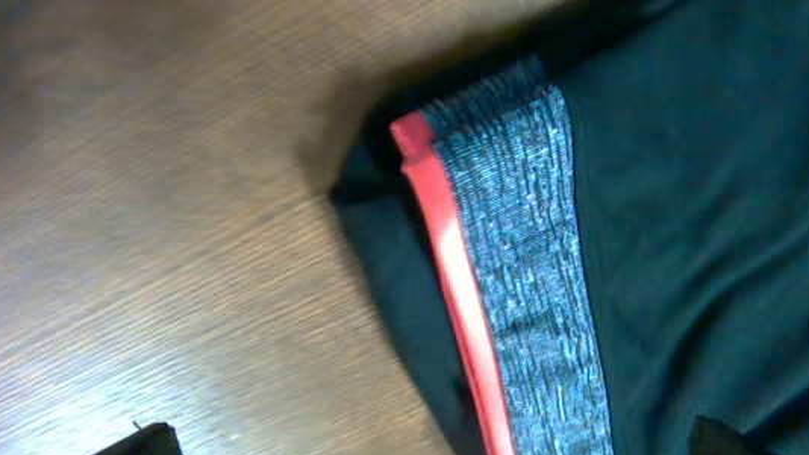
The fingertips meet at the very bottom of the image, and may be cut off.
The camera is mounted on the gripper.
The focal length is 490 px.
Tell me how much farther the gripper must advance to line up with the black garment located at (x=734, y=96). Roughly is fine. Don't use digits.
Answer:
Eighty-two millimetres.
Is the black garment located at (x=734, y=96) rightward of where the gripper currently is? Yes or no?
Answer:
Yes.
